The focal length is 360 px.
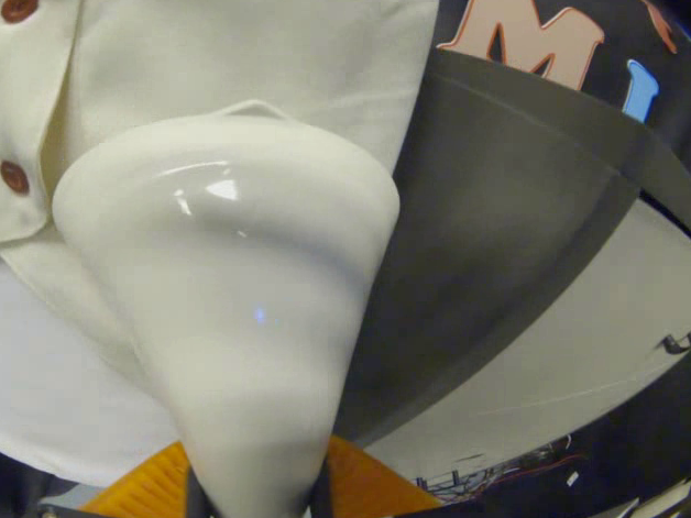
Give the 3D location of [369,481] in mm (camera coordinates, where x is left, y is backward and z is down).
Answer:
(-13, -95, 83)

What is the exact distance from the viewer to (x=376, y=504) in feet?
0.263

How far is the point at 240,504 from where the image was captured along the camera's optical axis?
0.269 ft

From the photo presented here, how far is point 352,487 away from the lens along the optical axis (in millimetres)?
91

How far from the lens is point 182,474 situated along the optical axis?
89 millimetres

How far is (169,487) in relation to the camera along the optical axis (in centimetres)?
7.9

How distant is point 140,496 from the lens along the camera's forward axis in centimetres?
7.0

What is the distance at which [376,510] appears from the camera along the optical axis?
3.01 inches

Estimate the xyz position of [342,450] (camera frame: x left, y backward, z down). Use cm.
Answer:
(-0.3, -11.9, 8.4)

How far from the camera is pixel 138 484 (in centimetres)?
7.6
